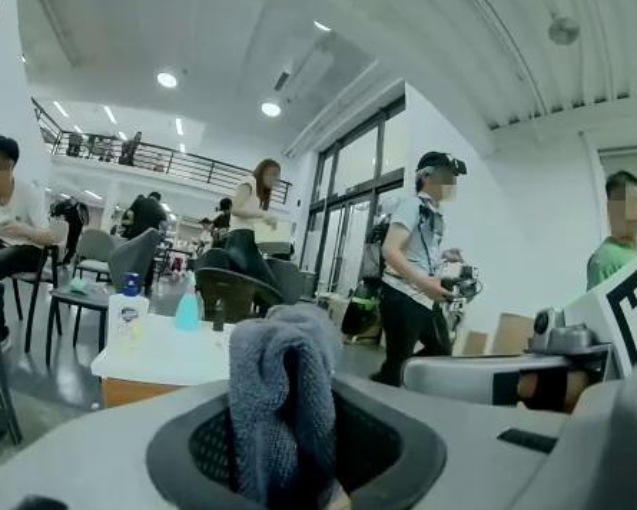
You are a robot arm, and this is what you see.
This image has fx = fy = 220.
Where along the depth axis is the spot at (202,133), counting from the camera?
about 16.6 ft
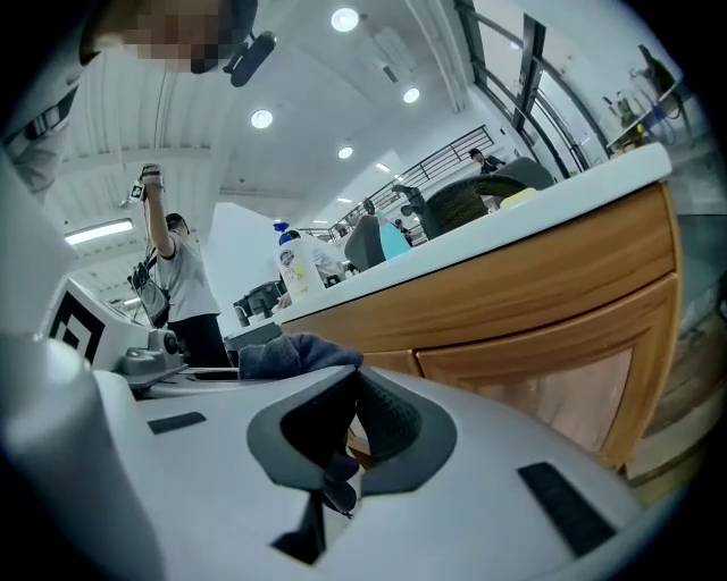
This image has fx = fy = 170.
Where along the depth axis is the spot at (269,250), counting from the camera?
about 12.3 ft
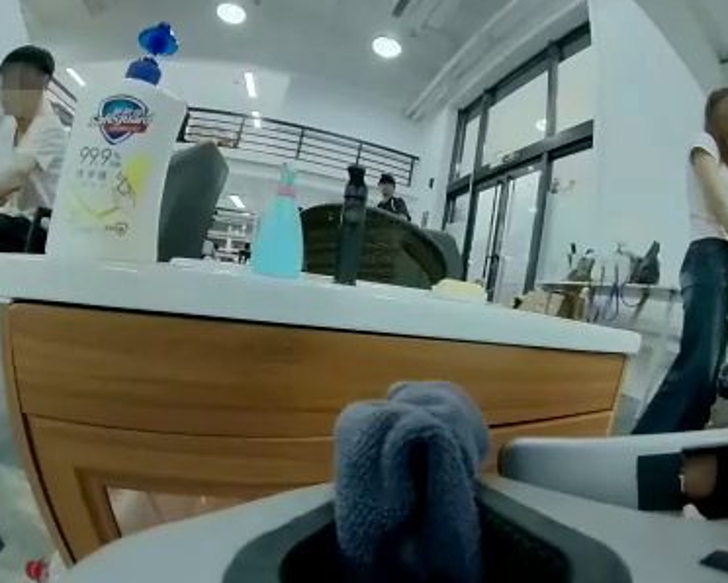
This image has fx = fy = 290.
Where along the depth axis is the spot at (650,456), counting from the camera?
about 0.2 ft
